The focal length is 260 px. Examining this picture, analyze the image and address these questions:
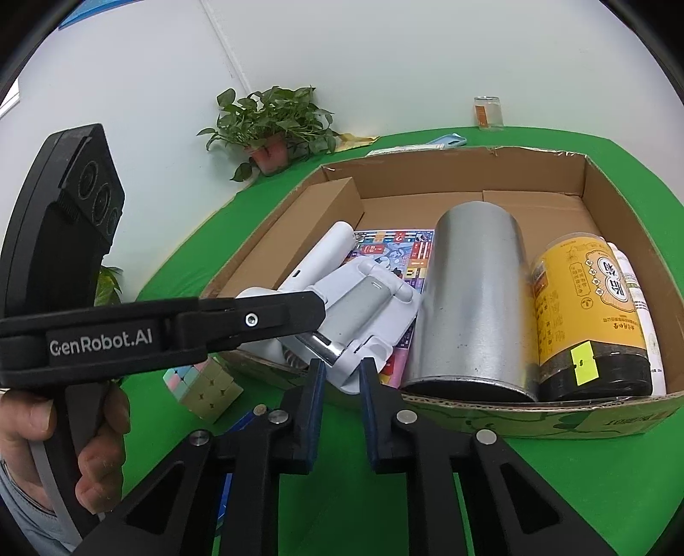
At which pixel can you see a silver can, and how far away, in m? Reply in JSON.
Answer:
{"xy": [475, 300], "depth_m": 0.134}

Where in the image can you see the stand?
[372,308]

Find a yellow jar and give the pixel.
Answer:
[586, 308]

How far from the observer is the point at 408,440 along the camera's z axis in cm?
6.8

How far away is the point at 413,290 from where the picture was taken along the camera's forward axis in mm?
194

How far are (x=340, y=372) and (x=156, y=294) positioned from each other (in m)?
0.605

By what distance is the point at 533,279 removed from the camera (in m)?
0.155

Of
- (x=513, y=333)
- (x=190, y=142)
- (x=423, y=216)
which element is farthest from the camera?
(x=190, y=142)

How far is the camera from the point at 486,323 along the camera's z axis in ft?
0.394

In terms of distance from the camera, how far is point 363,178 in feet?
1.353

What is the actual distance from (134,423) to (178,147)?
2.674 feet

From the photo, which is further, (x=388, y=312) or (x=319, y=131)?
(x=319, y=131)

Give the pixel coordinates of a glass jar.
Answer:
(487, 111)

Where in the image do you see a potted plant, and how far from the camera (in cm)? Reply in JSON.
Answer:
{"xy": [274, 124], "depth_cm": 69.1}

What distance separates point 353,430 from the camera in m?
0.193

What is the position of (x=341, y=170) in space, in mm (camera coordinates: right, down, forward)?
(-2, -218, 413)

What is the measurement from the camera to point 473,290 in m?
0.138

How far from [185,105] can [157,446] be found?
3.223 ft

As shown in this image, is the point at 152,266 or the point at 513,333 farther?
the point at 152,266

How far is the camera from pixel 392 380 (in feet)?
0.556

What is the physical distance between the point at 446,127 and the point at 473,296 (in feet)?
2.779

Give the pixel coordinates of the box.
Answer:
(590, 188)

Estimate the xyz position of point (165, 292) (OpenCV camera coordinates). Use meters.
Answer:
(-0.411, -0.011, 0.509)
